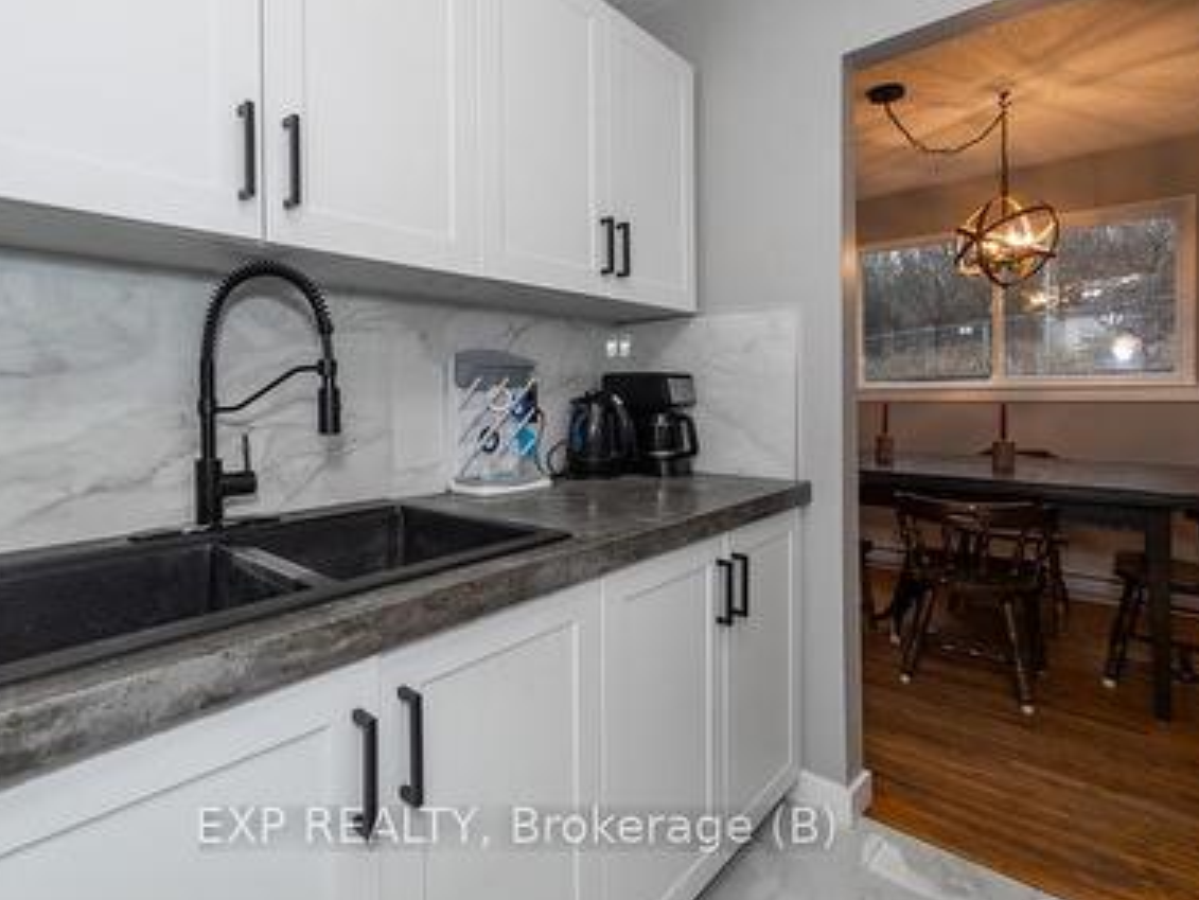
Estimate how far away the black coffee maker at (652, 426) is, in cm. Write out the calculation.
Edges: (650, 371), (650, 474)
Actual size: about 30.3 cm
Size in the image = 474 - 371 = 103 px
Focal length: about 690 px
Distance from the camera = focal length * actual size / size in the image = 690 * 30.3 / 103 = 203.0 cm
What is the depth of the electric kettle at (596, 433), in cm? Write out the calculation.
Edges: (600, 388), (600, 477)
Actual size: about 25.7 cm
Size in the image = 477 - 388 = 89 px
Distance from the camera = focal length * actual size / size in the image = 690 * 25.7 / 89 = 199.2 cm
